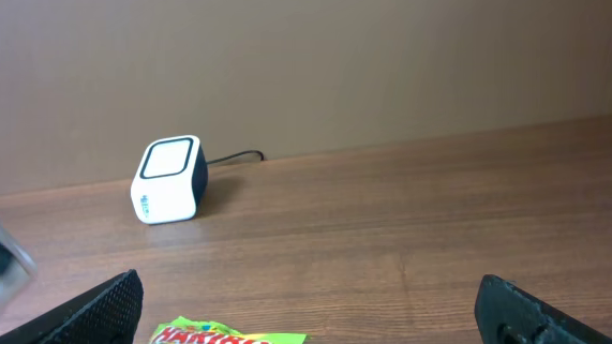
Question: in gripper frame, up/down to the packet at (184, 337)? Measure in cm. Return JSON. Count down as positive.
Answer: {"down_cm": 16.6}

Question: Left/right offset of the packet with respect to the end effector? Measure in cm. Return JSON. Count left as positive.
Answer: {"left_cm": 9.8}

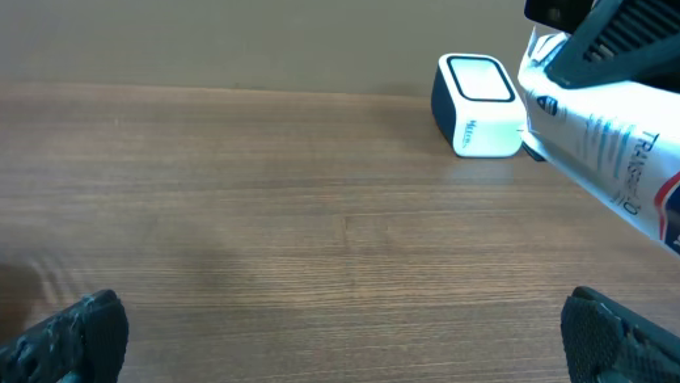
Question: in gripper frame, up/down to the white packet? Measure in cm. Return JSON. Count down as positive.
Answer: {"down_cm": -1.2}

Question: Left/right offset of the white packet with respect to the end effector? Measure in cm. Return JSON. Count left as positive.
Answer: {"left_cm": -10.8}

